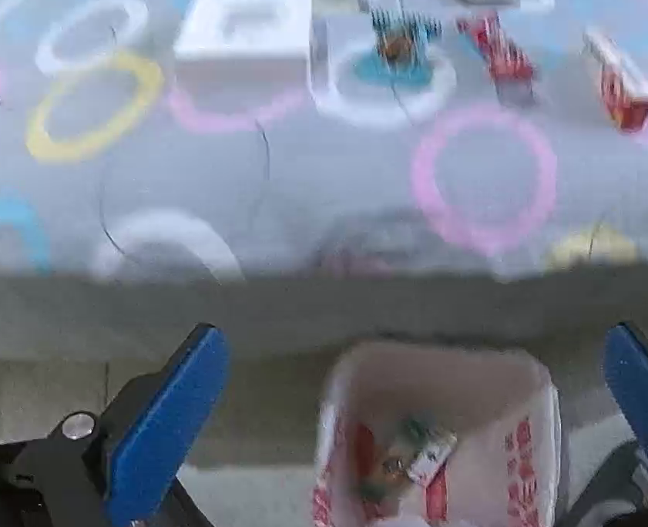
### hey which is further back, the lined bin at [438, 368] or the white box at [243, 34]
The lined bin, it's more distant.

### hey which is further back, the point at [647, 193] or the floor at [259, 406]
The floor at [259, 406], it's more distant.

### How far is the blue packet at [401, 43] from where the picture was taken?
299 millimeters from the camera.

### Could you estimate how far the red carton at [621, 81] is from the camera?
The red carton at [621, 81] sits about 280 millimeters away.

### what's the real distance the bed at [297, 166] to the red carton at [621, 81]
roughly 247 millimeters

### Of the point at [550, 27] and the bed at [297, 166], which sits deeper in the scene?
It would be the point at [550, 27].

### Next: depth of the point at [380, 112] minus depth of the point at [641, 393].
216 millimeters more distance.

